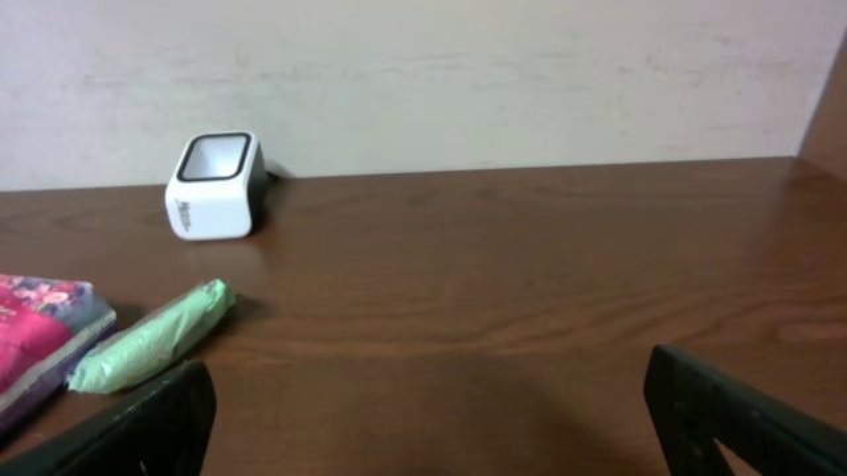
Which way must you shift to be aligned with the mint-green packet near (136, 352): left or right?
Left.

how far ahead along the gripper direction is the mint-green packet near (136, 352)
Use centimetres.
15.6 cm.

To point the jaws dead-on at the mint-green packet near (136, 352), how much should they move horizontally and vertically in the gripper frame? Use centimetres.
19.2 cm to the left and 12.0 cm down.

